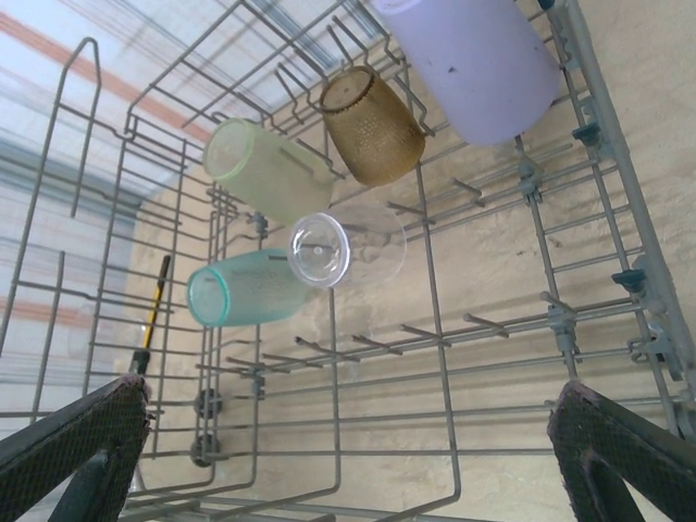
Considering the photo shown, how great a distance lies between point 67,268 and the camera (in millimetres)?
796

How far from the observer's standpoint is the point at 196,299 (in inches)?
15.47

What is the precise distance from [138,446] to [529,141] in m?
0.365

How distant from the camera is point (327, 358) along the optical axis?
407 millimetres

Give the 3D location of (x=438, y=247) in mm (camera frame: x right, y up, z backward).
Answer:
(85, 10, -392)

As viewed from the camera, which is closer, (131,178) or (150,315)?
(150,315)

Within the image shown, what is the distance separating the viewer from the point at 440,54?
0.266m

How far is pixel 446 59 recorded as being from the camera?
0.879ft

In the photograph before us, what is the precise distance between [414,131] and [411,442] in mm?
260

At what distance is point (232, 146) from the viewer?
367 millimetres

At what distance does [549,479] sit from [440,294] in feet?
0.520

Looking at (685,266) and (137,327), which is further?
(137,327)

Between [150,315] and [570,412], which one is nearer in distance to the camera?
[570,412]

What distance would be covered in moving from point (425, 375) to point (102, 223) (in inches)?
30.37

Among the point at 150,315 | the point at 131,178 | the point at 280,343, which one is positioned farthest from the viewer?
the point at 131,178

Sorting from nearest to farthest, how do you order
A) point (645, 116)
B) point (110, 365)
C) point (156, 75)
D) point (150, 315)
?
1. point (645, 116)
2. point (156, 75)
3. point (150, 315)
4. point (110, 365)

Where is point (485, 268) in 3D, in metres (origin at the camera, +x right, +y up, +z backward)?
(0.117, -0.008, -0.357)

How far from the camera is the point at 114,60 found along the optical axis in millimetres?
590

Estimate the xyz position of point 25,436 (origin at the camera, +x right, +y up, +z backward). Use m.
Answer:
(-0.049, -0.027, -0.065)

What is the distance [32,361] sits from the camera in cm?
71.8

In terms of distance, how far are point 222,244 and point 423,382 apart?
0.378m

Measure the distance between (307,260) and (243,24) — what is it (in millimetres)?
389

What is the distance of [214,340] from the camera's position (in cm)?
55.8
